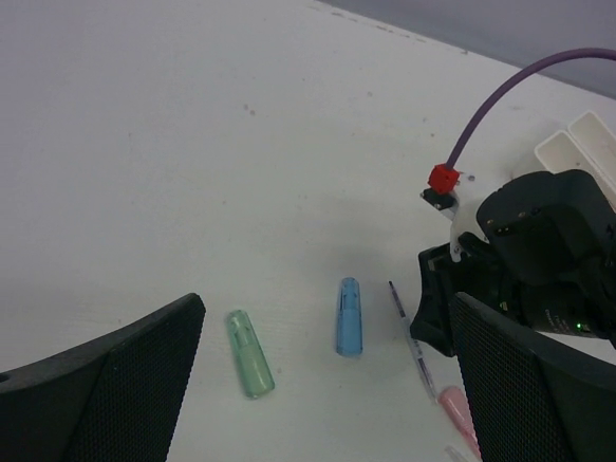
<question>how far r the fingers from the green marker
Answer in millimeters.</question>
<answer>263 millimetres</answer>
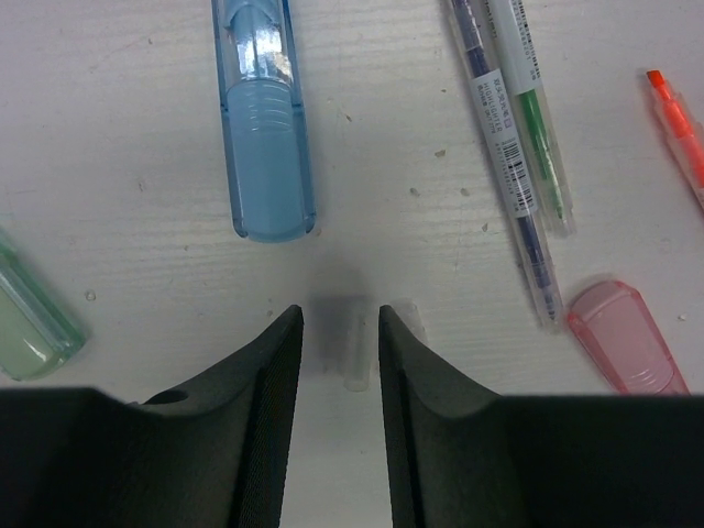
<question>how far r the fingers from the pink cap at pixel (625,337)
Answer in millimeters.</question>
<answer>111 millimetres</answer>
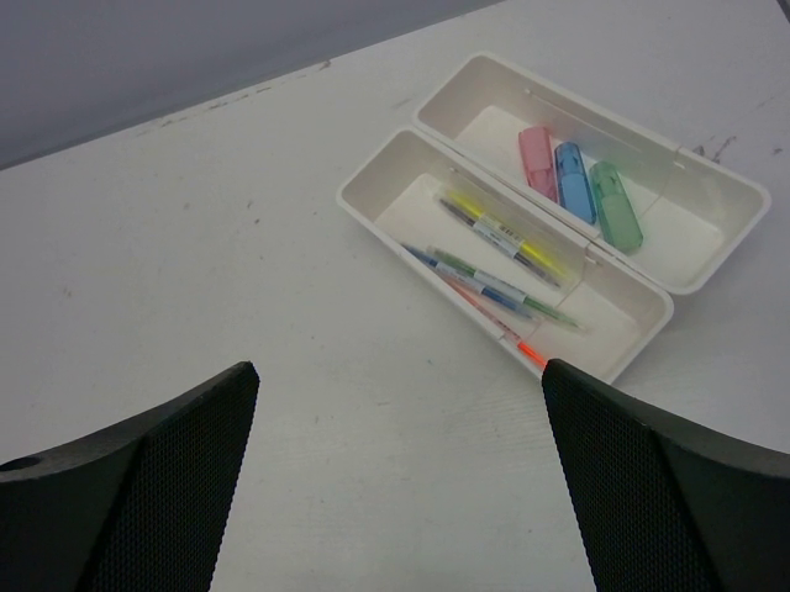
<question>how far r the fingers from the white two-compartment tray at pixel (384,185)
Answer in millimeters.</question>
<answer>335 millimetres</answer>
